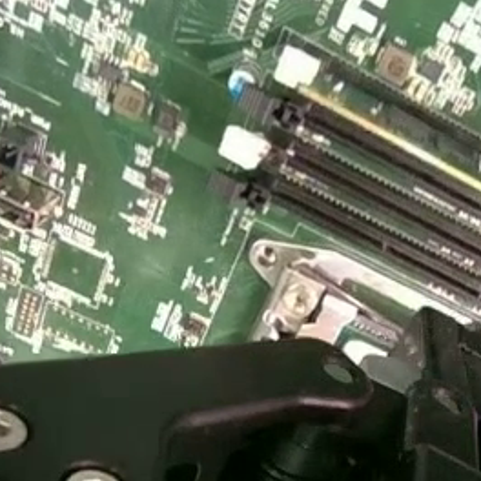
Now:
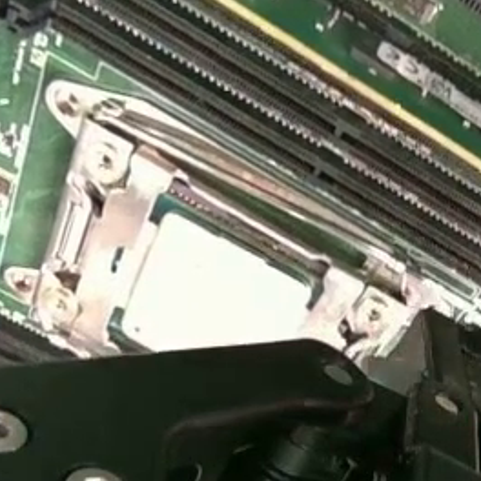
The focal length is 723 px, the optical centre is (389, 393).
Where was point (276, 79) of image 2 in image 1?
[449, 226]
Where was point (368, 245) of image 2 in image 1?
out of view
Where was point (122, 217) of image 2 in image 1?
hidden
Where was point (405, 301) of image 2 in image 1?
out of view
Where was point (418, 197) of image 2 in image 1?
out of view
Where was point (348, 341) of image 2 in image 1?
out of view
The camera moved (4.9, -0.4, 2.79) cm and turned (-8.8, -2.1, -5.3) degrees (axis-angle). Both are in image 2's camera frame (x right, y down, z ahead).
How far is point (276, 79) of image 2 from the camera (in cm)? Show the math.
Same point in image 1: (449, 226)
Lens distortion: small
Without the rotation = (449, 226) rotated by (8.8, 2.1, 5.3) degrees = (501, 111)
Shift in x = 501 - 276 = 225 px
Pixels from centre = 501 - 389 = 112 px
Depth = (focal length · move right - pixels from centre · move ahead) / shift = (723 · 4.9 - 112 · 2.79) / 225 = (3542.7 - 312.48) / 225 = 3230.22 / 225 = 14.4 cm
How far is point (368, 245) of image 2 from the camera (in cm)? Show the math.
Same point in image 1: out of view, so can't triangulate
Depth ≈ 16.6 cm
